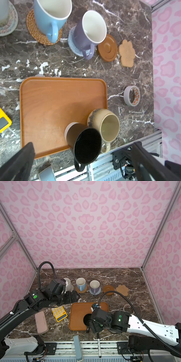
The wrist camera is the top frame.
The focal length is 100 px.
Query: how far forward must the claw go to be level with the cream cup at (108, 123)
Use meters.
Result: 0.209 m
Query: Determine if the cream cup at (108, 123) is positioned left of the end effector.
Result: no
